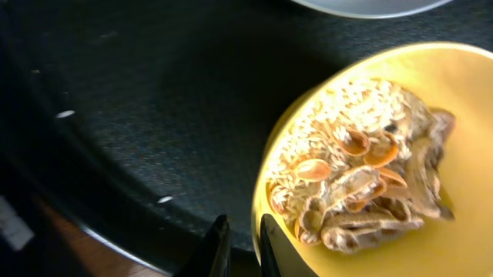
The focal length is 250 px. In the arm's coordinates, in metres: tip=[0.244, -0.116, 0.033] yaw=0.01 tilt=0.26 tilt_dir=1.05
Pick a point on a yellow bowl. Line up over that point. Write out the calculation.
Yellow bowl: at (441, 241)
Where the gripper would land: (234, 183)
Offset right in the picture ≈ 0.099 m
Offset up in the picture ≈ -0.021 m
Picture right, in the arm's axes = (cos(yaw), sin(yaw)) = (cos(0.01), sin(0.01)) = (1.000, 0.010)
Picture up, in the arm's axes = (-sin(yaw), cos(yaw)) = (-0.010, 1.000)
Move = offset right × picture right + offset up × picture up = 0.099 × (1.000, 0.010) + (-0.021) × (-0.010, 1.000) = (0.099, -0.020) m
New position = tip + move = (0.244, -0.116) + (0.099, -0.020) = (0.343, -0.136) m
Distance to move = √(0.099² + (-0.020)²) = 0.101 m
Lined up before moving (within 0.02 m)? 0.101 ≥ 0.02, so no
